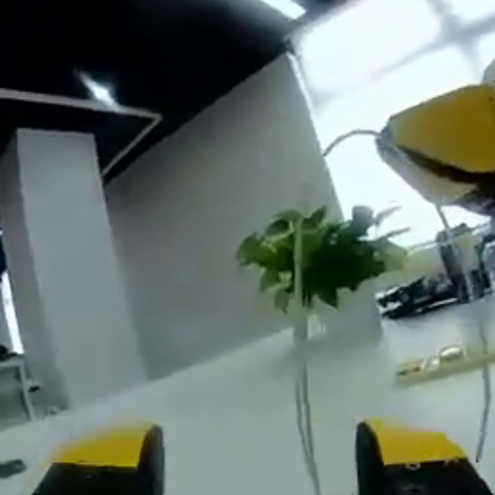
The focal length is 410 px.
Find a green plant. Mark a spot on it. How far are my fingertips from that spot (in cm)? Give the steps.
Where the fingertips would meet: pixel (243, 397), depth ~ 12.4 cm
Green plant: pixel (343, 255), depth ~ 90.0 cm
Forward = object depth - fingertip depth = 90.0 - 12.4 = 77.6 cm
Right of the fingertips ~ 21.0 cm
Down from the fingertips ~ -2.0 cm
Distance = sqrt(forward**2 + right**2 + down**2) = sqrt(77.6**2 + 21.0**2 + (-2.0)**2) = 80.4 cm
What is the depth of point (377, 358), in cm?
66.3
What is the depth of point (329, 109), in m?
2.497
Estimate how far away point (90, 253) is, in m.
2.738
